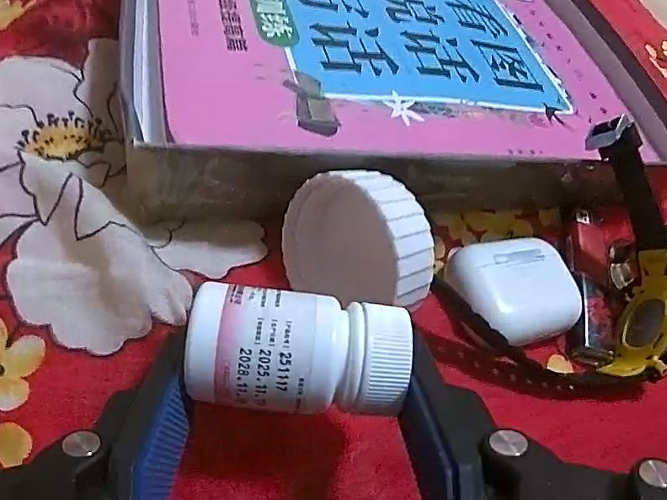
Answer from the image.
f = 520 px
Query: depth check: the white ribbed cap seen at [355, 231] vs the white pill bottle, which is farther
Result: the white ribbed cap
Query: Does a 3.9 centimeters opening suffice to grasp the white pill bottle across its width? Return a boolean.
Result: true
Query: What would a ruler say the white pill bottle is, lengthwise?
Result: 4.6 centimeters
